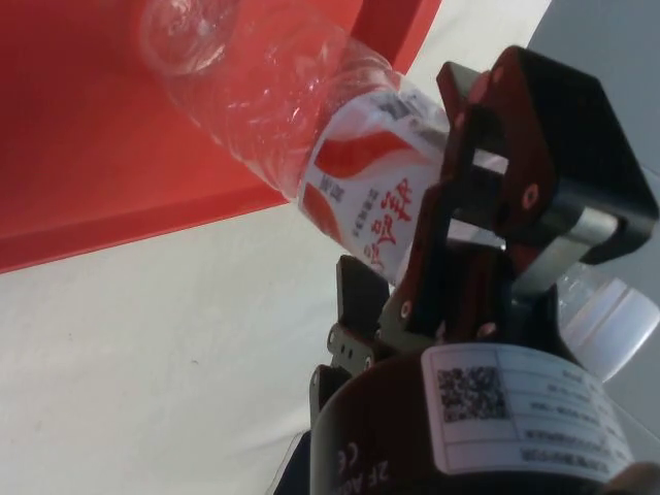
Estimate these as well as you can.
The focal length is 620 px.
(1) Looking at this photo, what's the depth of pixel (54, 466), in cm? Just the number.
Solution: 45.8
(2) If you measured from the camera, would pixel (134, 311) or pixel (103, 227) be closer?
Solution: pixel (103, 227)
(3) If I'm looking through this camera, how far away is pixel (363, 121), in cm? Just the number.
Solution: 21.6
